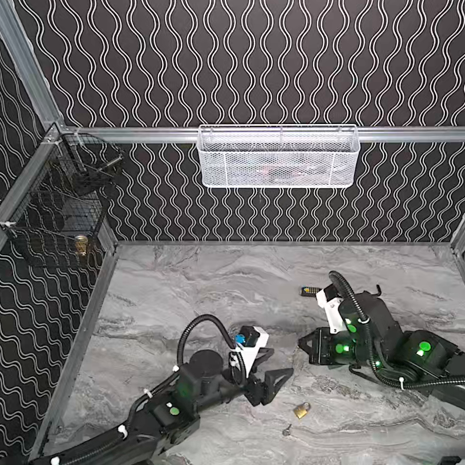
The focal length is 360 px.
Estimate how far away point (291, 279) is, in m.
1.133
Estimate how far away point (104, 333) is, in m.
1.010
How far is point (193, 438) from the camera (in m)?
0.845
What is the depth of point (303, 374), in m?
0.934
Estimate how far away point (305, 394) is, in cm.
90.2
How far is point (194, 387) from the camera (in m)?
0.585
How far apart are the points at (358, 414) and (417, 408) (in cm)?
14.6
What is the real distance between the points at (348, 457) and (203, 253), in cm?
73.4
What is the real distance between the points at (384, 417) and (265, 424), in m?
0.284
